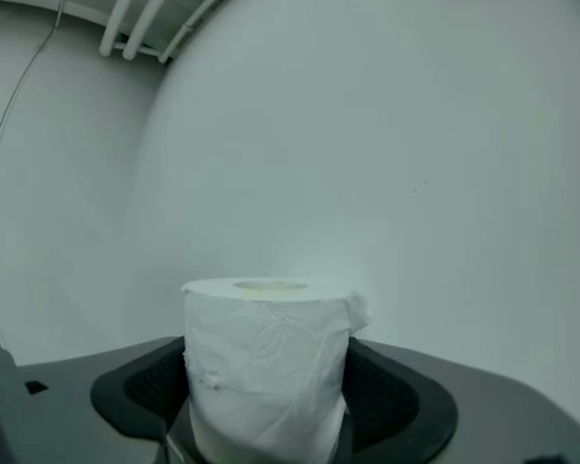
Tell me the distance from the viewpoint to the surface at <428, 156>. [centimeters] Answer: about 10.5 cm
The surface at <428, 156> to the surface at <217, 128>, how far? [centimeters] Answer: about 28.0 cm
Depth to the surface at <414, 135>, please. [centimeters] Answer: about 11.1 cm
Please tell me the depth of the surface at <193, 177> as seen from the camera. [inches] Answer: about 10.9 in
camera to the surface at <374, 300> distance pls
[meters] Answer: about 0.109 m
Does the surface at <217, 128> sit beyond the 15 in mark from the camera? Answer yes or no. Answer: no
